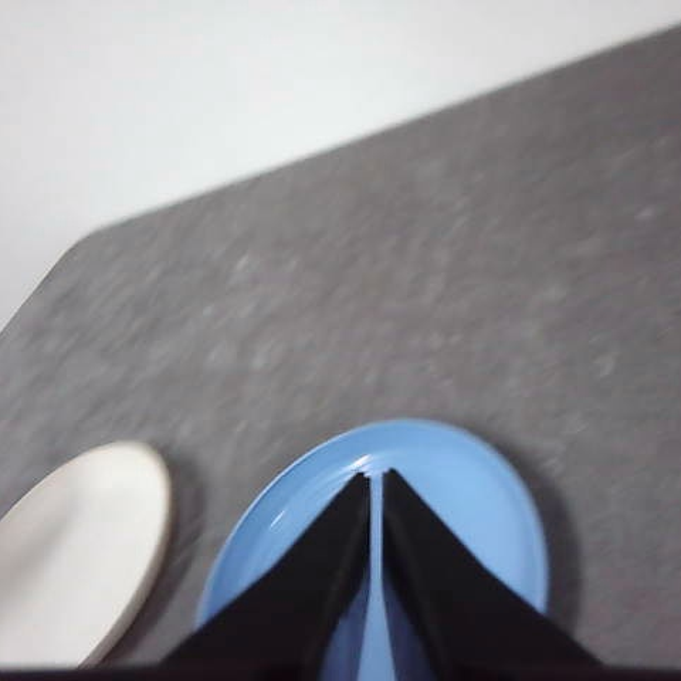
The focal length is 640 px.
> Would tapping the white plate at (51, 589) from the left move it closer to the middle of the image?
Yes.
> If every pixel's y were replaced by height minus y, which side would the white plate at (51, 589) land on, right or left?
Left.
